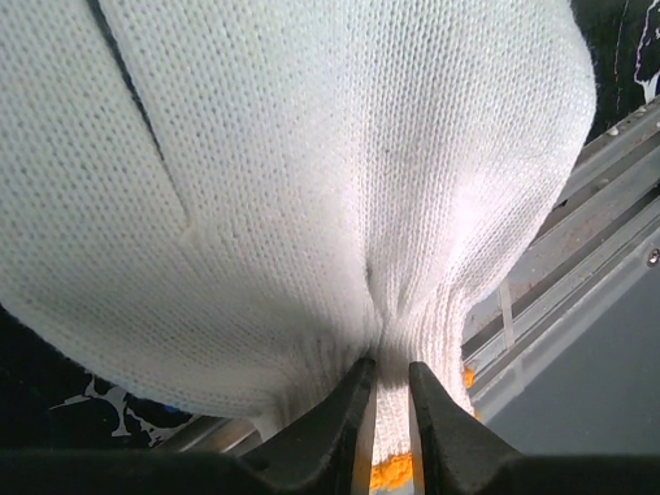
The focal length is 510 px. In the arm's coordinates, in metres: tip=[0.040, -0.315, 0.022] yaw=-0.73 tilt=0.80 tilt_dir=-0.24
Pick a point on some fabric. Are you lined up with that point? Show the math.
Fabric: at (253, 191)
Spot straight below the gripper: (390, 371)
Offset right in the picture: about -0.036 m
Offset up in the picture: about 0.061 m
Picture right, in the arm's axes = (cos(yaw), sin(yaw)) = (cos(-0.73), sin(-0.73)) = (0.745, -0.667)
Picture up, in the arm's axes = (-sin(yaw), cos(yaw)) = (0.667, 0.745)
Move = offset right * picture right + offset up * picture up = -0.036 * (0.745, -0.667) + 0.061 * (0.667, 0.745) = (0.014, 0.069) m
Goal = tip + move = (0.040, -0.315) + (0.014, 0.069) = (0.054, -0.246) m
Length of the move = sqrt(0.014^2 + 0.069^2) = 0.070 m
Lined up (within 0.02 m)? 0.070 >= 0.02, so no
